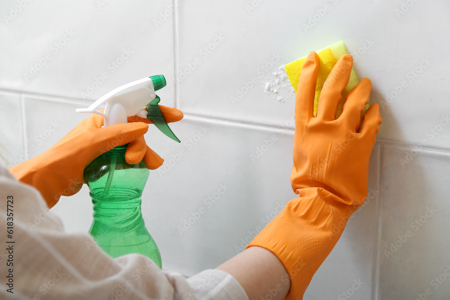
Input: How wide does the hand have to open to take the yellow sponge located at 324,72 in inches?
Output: In reality, the yellow sponge located at 324,72 is 3.2 inches wide.
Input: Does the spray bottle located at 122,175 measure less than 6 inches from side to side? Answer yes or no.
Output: Yes.
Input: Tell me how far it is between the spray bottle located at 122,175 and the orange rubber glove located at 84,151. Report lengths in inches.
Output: The direct distance between the spray bottle located at 122,175 and the orange rubber glove located at 84,151 works out to 2.1 inches.
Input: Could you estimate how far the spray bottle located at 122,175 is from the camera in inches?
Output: The spray bottle located at 122,175 has a depth from the camera of 25.0 inches.
